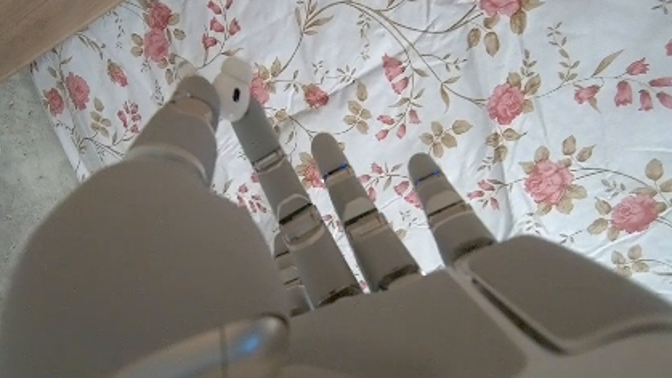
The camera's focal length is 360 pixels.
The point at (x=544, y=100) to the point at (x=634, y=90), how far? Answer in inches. Just about 3.6 inches.
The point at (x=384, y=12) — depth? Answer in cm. Roughly 51.9 centimetres from the viewpoint.
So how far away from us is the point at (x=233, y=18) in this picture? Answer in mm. The point at (x=233, y=18) sits about 570 millimetres away.
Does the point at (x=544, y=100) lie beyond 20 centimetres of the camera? Yes.
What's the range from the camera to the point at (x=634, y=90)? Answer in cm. That's 47.8 centimetres.
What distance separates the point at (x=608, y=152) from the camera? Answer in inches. Maybe 19.8 inches.
